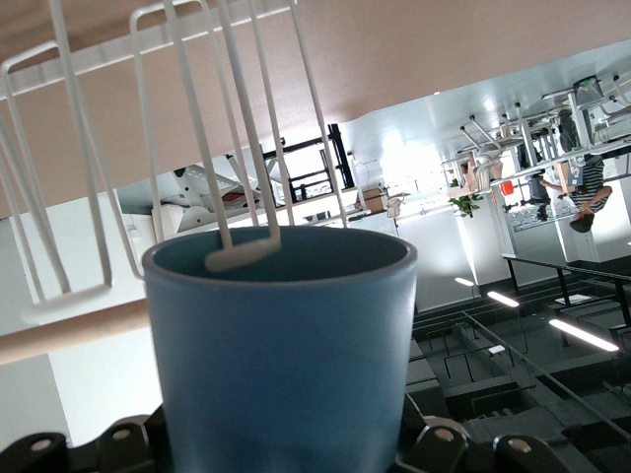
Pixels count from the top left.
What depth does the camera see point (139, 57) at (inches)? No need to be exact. I'd say 10 inches.
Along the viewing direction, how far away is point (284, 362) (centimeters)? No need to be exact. The depth is 8 centimeters.
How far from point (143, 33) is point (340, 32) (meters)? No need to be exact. 0.15 meters or so.
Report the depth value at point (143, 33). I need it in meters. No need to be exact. Around 0.23 meters.
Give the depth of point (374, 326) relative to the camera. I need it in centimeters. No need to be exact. I'd say 9 centimeters.
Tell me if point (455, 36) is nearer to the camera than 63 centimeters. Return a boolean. true
